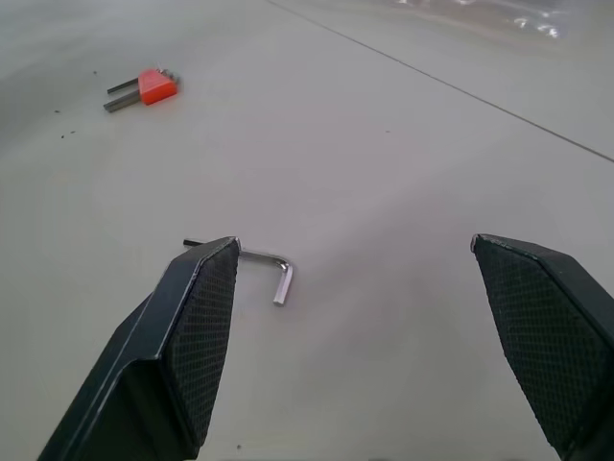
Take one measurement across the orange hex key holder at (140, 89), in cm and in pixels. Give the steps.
True size ~ 6.7 cm
Edge pixels: (106, 103), (175, 76)
Size in the image = sqrt((175 - 106)**2 + (103 - 76)**2) = 74 px
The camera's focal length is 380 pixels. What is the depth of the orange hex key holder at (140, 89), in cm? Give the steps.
Depth = focal length * true size / size in the image = 380 * 6.7 / 74 = 34.4 cm
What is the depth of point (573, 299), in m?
0.065
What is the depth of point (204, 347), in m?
0.073
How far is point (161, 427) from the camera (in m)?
0.062
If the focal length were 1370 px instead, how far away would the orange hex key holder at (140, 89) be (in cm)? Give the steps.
Depth = focal length * true size / size in the image = 1370 * 6.7 / 74 = 124.0 cm
